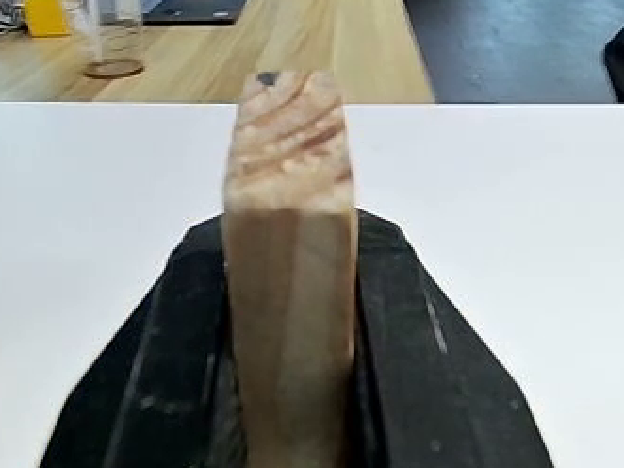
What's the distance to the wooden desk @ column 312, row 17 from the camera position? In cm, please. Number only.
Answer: 84.3
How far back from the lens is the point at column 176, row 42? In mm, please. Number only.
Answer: 733
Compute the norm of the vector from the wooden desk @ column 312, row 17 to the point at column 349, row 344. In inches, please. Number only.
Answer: 33.4
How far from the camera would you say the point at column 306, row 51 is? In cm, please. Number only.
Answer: 69.8
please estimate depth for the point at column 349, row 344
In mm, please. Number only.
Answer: 65
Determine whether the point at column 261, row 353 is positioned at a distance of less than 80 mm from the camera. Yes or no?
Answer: yes
